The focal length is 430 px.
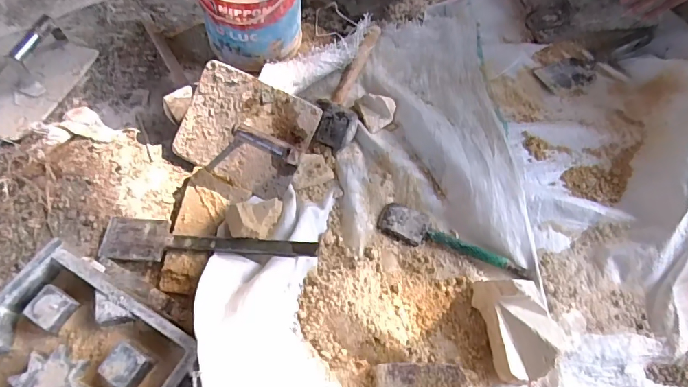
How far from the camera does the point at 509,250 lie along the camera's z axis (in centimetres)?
66.5

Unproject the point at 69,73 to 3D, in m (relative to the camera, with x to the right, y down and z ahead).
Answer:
(-0.496, -0.217, 0.776)

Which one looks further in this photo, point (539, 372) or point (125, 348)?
point (539, 372)

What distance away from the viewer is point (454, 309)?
63.2cm

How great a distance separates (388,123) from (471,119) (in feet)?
0.475

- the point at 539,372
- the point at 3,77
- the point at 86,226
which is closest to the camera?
the point at 539,372

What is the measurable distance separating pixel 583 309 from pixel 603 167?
0.862 ft

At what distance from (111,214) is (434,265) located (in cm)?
50.7

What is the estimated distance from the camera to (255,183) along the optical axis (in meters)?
0.688

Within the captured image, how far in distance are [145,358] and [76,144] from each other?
42.4 centimetres

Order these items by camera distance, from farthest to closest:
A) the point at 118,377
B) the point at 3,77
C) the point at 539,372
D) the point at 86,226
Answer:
the point at 3,77
the point at 86,226
the point at 539,372
the point at 118,377

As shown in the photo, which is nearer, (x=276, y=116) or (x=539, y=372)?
(x=539, y=372)

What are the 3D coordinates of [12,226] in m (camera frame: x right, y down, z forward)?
(-0.500, 0.049, 0.649)

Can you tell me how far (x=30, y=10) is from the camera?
84.6cm

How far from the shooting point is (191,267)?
61.7cm

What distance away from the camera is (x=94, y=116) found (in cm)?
74.0

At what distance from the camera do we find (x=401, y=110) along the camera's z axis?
2.500 ft

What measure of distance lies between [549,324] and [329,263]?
0.317m

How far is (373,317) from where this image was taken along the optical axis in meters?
0.589

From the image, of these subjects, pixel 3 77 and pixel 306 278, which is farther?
pixel 3 77

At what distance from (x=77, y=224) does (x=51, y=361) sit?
260 millimetres

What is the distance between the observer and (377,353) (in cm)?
58.3

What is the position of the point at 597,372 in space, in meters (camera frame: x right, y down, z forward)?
(0.350, 0.247, 0.594)
